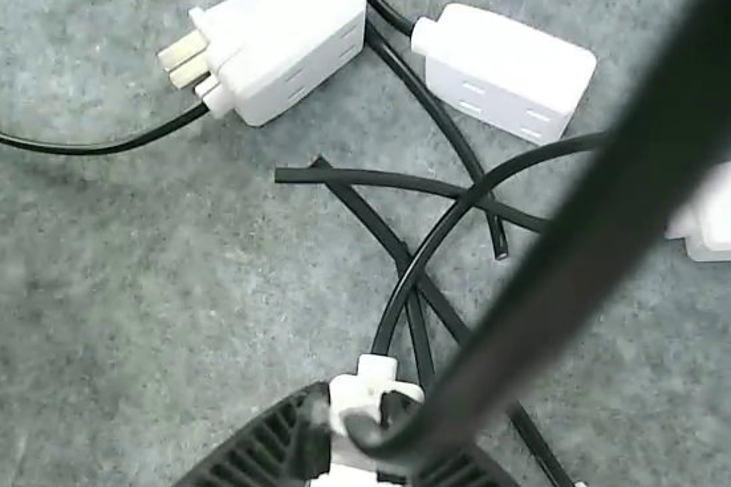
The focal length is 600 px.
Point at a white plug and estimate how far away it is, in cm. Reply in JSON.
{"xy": [499, 70], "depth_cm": 18.9}
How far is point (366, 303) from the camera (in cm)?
20.7
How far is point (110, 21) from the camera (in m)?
0.225
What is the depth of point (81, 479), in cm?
18.3
